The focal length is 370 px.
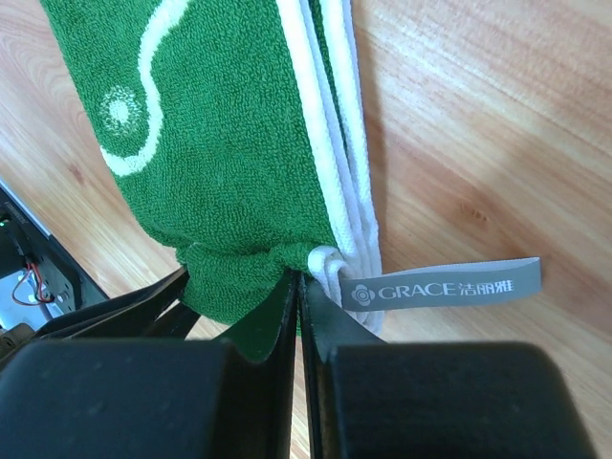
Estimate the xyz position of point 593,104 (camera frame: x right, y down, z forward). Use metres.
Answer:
(0.064, -0.027, 0.081)

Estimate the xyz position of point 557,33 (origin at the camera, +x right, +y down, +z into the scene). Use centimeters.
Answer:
(5.6, -4.2, 7.9)

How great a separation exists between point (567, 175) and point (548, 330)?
0.156 feet

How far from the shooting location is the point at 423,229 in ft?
0.387

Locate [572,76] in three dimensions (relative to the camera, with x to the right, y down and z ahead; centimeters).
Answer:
(6.0, -3.4, 8.1)

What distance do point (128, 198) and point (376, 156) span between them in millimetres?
120

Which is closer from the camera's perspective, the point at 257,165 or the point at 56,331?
the point at 257,165

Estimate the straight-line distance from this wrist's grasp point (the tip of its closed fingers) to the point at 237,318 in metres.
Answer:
0.035

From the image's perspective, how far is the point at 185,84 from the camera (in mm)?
135

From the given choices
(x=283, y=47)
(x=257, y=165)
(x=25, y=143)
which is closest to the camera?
(x=283, y=47)

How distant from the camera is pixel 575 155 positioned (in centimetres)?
8.6

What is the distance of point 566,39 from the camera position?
0.079 meters

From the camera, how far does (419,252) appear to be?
0.402 feet

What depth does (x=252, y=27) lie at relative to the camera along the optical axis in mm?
112

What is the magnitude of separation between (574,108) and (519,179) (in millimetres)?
20

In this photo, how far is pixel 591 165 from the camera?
0.086 m

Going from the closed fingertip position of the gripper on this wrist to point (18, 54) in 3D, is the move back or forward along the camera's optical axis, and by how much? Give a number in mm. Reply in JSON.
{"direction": "forward", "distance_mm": 82}

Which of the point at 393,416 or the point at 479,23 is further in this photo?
the point at 479,23

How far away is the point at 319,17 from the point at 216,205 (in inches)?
3.02

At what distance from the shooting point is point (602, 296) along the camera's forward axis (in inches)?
3.76

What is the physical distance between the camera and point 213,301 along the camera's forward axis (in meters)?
0.164

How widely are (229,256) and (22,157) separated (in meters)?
0.263

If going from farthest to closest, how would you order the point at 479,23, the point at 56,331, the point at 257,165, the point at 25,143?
1. the point at 25,143
2. the point at 56,331
3. the point at 257,165
4. the point at 479,23

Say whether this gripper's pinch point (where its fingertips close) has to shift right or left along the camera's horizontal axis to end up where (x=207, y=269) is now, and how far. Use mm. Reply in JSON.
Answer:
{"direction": "left", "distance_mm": 39}

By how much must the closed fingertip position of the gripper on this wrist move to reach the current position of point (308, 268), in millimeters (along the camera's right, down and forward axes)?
(3, -6, -22)

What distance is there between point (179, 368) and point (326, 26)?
0.099 m

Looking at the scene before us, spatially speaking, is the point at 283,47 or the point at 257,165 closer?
the point at 283,47
